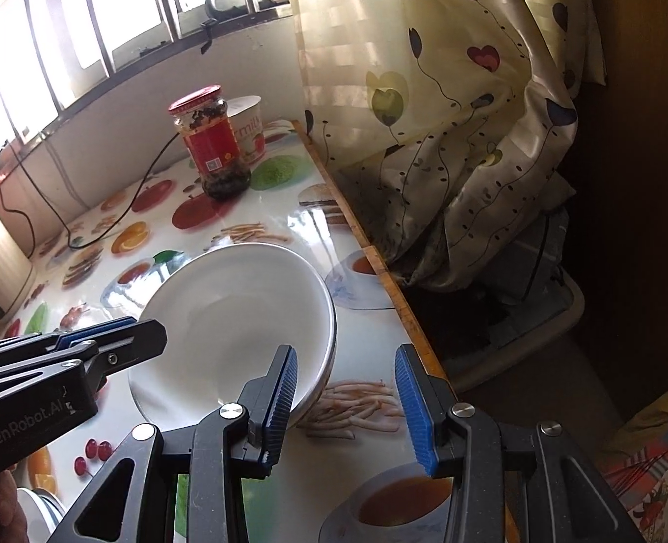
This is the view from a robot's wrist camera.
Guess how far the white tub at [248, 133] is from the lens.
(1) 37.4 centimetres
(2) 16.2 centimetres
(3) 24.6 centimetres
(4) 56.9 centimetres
(1)
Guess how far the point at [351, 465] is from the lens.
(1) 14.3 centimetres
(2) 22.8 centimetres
(1)
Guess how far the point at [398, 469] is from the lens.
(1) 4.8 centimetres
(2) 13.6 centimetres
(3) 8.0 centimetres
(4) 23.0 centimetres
(2)
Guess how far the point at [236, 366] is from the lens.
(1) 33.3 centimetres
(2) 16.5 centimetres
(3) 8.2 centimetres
(2)
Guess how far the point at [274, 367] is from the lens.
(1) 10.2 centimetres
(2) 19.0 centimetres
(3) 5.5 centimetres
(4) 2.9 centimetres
(1)
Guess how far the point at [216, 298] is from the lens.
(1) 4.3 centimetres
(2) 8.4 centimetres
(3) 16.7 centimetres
(3)
